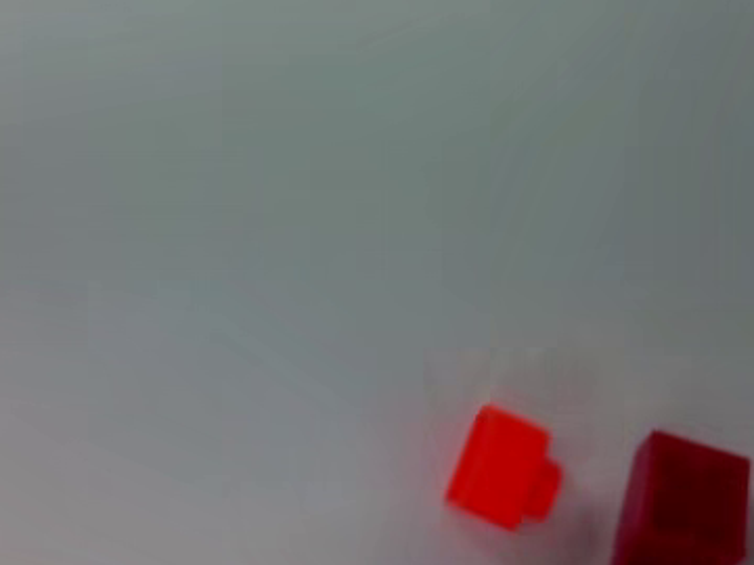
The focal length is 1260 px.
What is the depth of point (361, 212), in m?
0.22
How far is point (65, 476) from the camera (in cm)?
20.3
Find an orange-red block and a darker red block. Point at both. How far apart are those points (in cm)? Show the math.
Orange-red block: pixel (499, 469), depth ≈ 19.9 cm
Darker red block: pixel (679, 526), depth ≈ 19.8 cm
Difference in the image plane ≈ 2.9 cm
Depth difference = 19.9 − 19.8 = 0.1 cm
Distance = √(difference in the image plane² + depth difference²) = √(2.9² + 0.1²) = 2.9 cm
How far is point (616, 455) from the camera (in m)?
0.21
